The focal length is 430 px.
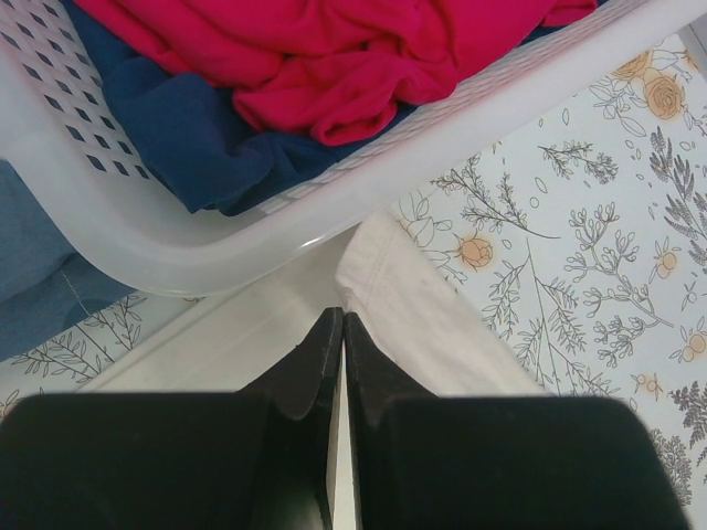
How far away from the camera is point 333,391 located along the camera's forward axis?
88mm

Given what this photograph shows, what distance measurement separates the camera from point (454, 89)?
196 millimetres

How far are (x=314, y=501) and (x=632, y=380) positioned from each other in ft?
0.90

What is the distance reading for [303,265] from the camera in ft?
0.75

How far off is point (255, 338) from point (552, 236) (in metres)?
0.18

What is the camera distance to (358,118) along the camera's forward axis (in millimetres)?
166

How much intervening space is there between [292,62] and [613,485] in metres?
0.20

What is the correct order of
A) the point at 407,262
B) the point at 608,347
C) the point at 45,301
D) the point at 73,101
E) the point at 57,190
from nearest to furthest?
the point at 57,190, the point at 73,101, the point at 45,301, the point at 407,262, the point at 608,347

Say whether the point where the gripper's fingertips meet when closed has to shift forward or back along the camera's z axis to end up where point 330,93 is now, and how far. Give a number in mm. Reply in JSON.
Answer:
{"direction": "forward", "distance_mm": 26}

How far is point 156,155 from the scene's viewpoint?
0.14 metres

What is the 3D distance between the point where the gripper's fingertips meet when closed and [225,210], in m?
0.06

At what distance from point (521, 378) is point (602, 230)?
0.10m

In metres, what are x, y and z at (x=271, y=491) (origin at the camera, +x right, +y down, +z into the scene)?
(-0.007, 0.022, 0.042)

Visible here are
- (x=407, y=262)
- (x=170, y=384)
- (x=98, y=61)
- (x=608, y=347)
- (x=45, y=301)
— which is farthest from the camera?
(x=608, y=347)

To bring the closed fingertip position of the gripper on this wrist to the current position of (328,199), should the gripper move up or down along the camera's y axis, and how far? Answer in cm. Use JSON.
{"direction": "up", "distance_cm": 3.8}

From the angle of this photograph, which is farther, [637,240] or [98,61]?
[637,240]

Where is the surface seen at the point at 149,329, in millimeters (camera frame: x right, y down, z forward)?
(-98, 30, 216)

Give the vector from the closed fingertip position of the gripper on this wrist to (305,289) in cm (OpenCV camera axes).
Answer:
(-1.9, -0.7, 8.1)

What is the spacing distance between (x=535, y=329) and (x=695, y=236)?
0.424ft

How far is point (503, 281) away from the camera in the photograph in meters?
0.25

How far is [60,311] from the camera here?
0.19m

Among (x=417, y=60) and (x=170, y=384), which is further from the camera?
(x=170, y=384)

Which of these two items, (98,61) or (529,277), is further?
(529,277)

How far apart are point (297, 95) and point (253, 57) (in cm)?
2.4

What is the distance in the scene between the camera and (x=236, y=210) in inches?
6.50

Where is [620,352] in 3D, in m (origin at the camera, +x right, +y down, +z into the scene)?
(0.171, 0.052, 0.266)

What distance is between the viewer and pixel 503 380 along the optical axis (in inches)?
9.83
